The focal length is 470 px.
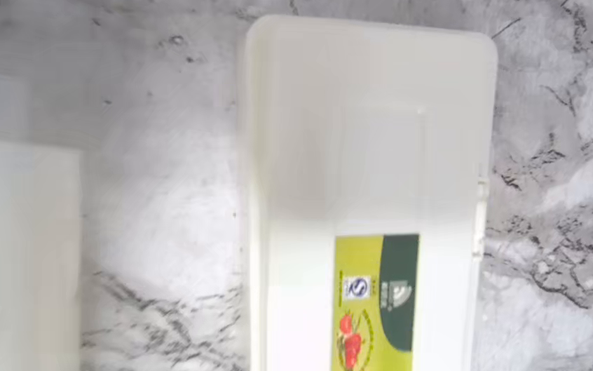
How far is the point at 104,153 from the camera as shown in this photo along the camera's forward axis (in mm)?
158

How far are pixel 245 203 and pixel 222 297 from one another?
1.30 inches

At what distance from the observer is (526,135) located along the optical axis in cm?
20.4

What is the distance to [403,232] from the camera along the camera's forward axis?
0.511ft

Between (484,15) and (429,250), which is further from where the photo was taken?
(484,15)

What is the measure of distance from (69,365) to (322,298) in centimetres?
8.9

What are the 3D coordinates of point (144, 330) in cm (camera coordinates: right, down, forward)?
(-5.4, 4.9, 16.3)

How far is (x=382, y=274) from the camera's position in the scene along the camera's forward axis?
15.4cm

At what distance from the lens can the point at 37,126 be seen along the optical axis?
5.98 inches

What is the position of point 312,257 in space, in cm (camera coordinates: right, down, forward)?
(0.5, 2.2, 14.8)

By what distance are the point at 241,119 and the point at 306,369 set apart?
83mm

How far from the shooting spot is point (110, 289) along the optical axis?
159 mm

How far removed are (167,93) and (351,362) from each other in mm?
105

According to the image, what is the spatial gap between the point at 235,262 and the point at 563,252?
0.489 ft

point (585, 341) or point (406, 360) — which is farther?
point (585, 341)

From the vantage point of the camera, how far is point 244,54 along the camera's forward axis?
16.8 cm

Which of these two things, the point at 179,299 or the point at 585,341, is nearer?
the point at 179,299

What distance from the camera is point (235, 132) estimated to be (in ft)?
0.56

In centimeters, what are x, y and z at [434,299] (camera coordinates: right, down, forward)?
(4.8, 3.7, 16.0)

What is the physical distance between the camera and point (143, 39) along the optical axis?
0.16 m
